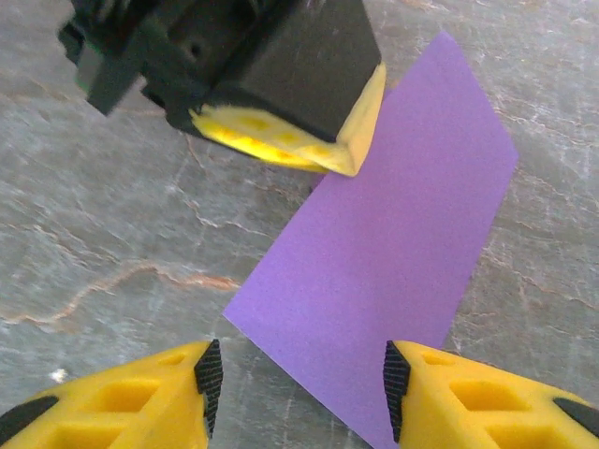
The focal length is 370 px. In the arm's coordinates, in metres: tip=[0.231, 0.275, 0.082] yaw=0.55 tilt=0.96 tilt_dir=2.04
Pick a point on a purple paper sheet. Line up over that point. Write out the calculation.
Purple paper sheet: pixel (369, 267)
Spot straight below the gripper: (293, 373)
Gap right in the image ≈ 0.028 m
Gap up in the image ≈ 0.039 m
Image right, in the arm's axes = (cos(yaw), sin(yaw)) = (cos(0.55), sin(0.55)) = (0.853, 0.523)
Image up, in the arm's axes = (-sin(yaw), cos(yaw)) = (-0.523, 0.853)
Move = gap right × image right + gap up × image up = 0.028 × (0.853, 0.523) + 0.039 × (-0.523, 0.853) = (0.003, 0.048) m
New position = tip + move = (0.231, 0.275) + (0.003, 0.048) = (0.234, 0.323) m
Distance to move = √(0.003² + 0.048²) = 0.048 m
Lined up before the move (within 0.02 m)? 0.048 ≥ 0.02, so no
